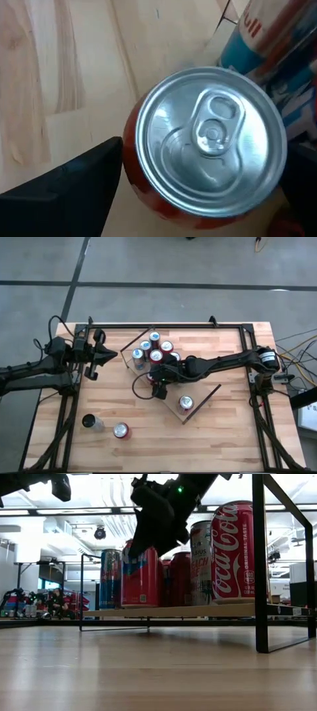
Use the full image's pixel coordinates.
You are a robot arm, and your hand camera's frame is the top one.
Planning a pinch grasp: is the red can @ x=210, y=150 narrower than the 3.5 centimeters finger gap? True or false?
False
